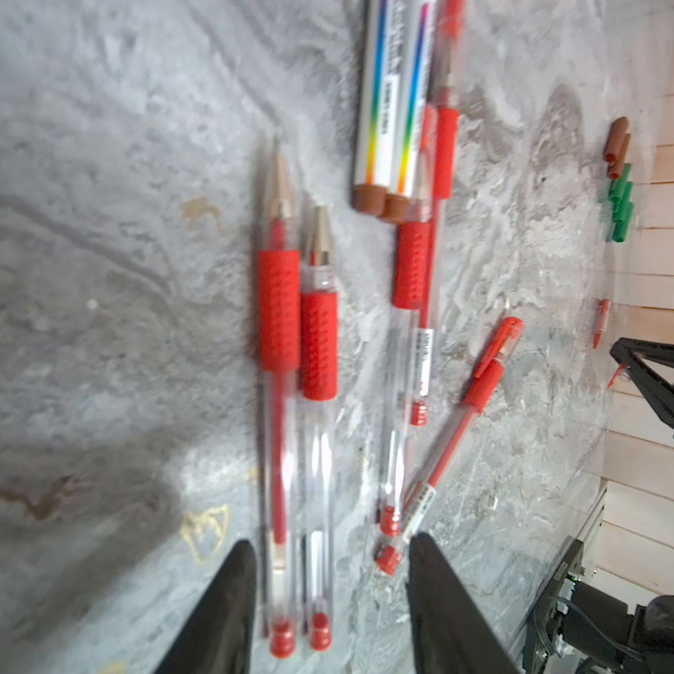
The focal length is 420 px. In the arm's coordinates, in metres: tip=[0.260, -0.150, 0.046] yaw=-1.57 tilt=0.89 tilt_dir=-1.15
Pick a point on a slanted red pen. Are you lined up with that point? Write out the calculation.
Slanted red pen: pixel (321, 340)
Where the gripper would land if it went straight down: (251, 501)
Offset right in the picture ≈ 0.017 m
Offset up in the picture ≈ 0.041 m
Picture right, in the arm's axes = (cos(yaw), sin(yaw)) = (cos(-1.57), sin(-1.57)) = (0.001, -1.000)
Picture up, in the arm's axes = (-sin(yaw), cos(yaw)) = (1.000, 0.001)
Move = offset right * picture right + offset up * picture up = 0.017 * (0.001, -1.000) + 0.041 * (1.000, 0.001) = (0.041, -0.017) m
New position = tip + move = (0.260, -0.150) + (0.041, -0.017) = (0.301, -0.167) m
Distance to move = sqrt(0.041^2 + (-0.017)^2) = 0.044 m
Lined up (within 0.02 m)? 0.044 >= 0.02, so no
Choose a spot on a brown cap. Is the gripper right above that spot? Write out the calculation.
Brown cap: pixel (366, 195)
Where the gripper would land if it went straight down: (251, 501)
Offset right in the picture ≈ 0.038 m
Offset up in the picture ≈ 0.079 m
Picture right, in the arm's axes = (cos(yaw), sin(yaw)) = (cos(-1.57), sin(-1.57)) = (0.001, -1.000)
Picture up, in the arm's axes = (-sin(yaw), cos(yaw)) = (1.000, 0.001)
Move = offset right * picture right + offset up * picture up = 0.038 * (0.001, -1.000) + 0.079 * (1.000, 0.001) = (0.079, -0.038) m
New position = tip + move = (0.260, -0.150) + (0.079, -0.038) = (0.339, -0.188) m
Distance to move = sqrt(0.079^2 + (-0.038)^2) = 0.088 m
Lined up (within 0.02 m)? 0.088 >= 0.02, so no
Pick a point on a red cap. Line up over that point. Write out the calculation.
Red cap: pixel (321, 625)
Where the gripper would land if it went straight down: (251, 501)
Offset right in the picture ≈ 0.024 m
Offset up in the picture ≈ -0.051 m
Picture right, in the arm's axes = (cos(yaw), sin(yaw)) = (cos(-1.57), sin(-1.57)) = (0.001, -1.000)
Picture up, in the arm's axes = (-sin(yaw), cos(yaw)) = (1.000, 0.001)
Move = offset right * picture right + offset up * picture up = 0.024 * (0.001, -1.000) + (-0.051) * (1.000, 0.001) = (-0.051, -0.024) m
New position = tip + move = (0.260, -0.150) + (-0.051, -0.024) = (0.209, -0.174) m
Distance to move = sqrt((-0.051)^2 + (-0.024)^2) = 0.056 m
Lined up before the move (within 0.02 m)? 0.056 >= 0.02, so no
